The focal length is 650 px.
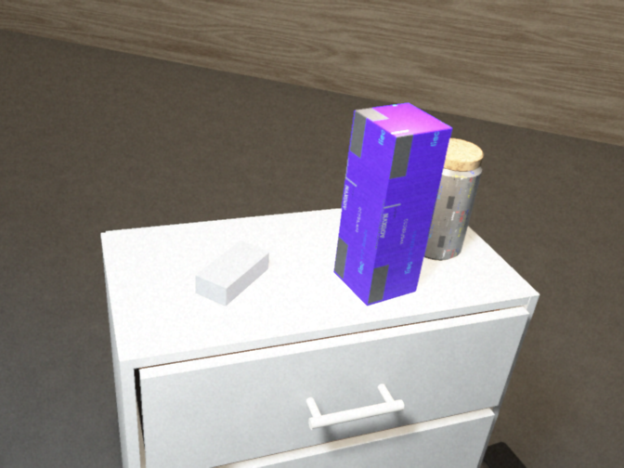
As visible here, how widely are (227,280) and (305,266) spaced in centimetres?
11.4

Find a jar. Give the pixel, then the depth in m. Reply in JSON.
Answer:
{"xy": [454, 201], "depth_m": 0.730}

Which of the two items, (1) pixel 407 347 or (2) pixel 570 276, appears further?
(2) pixel 570 276

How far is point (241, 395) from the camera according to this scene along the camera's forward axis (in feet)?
2.112

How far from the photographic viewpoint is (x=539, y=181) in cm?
256.0

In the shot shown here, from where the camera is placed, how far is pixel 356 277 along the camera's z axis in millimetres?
694

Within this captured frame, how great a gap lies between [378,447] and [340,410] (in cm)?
9.6

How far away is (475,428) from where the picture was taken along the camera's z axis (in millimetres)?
816

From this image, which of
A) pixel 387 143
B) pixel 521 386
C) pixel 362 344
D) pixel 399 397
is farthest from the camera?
pixel 521 386

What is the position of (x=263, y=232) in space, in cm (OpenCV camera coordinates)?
(-6.0, -0.2, 79.7)

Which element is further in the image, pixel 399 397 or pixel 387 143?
pixel 399 397

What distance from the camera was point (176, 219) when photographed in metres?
2.065

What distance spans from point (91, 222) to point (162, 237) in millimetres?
1340

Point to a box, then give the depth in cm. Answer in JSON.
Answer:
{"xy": [389, 200], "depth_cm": 62.3}

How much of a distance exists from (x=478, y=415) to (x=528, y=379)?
33.36 inches

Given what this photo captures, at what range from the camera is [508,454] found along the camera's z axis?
4.487 feet

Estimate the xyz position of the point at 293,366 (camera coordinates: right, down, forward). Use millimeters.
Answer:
(-18, 133, 647)

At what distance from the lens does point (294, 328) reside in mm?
647

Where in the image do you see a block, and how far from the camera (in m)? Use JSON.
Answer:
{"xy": [231, 273], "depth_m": 0.672}

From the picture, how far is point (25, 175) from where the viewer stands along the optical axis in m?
2.226
